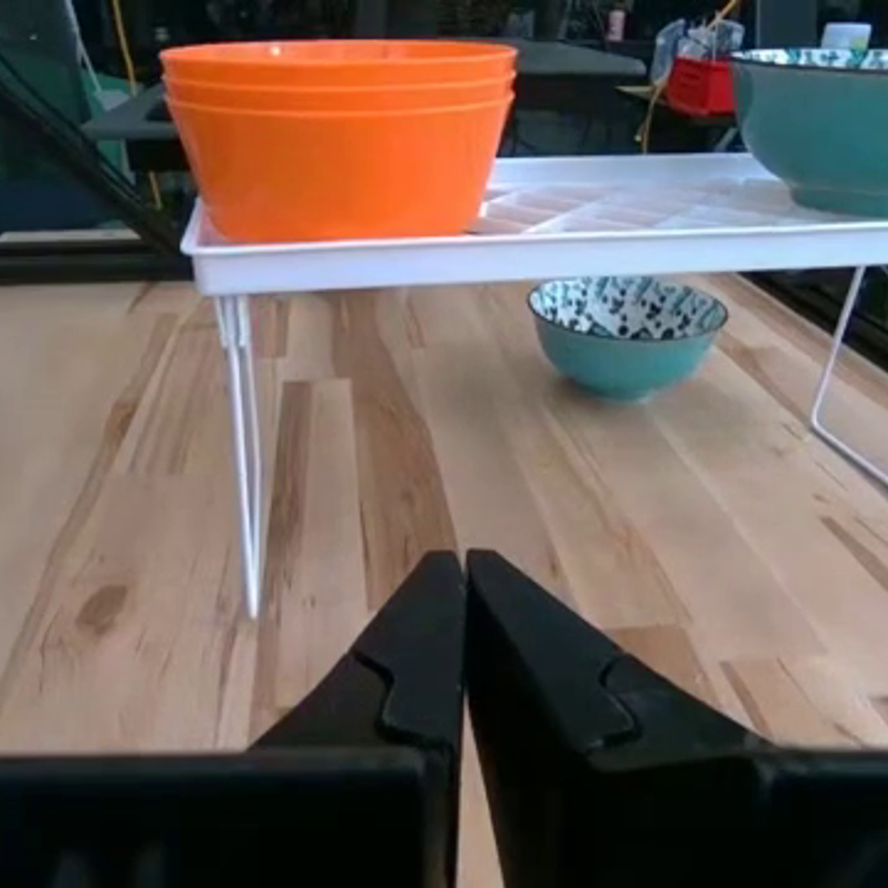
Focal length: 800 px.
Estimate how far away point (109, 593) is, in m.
0.341
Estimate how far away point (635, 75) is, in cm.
111.7
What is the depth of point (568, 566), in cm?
35.8
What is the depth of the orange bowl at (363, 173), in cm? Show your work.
Physical size: about 10.3 cm
Edges: (194, 170), (490, 168)
Size in the image = sqrt((490 - 194)^2 + (170 - 168)^2) = 296 px
Distance = focal length * physical size / size in the image = 800 * 10.3 / 296 = 27.8 cm
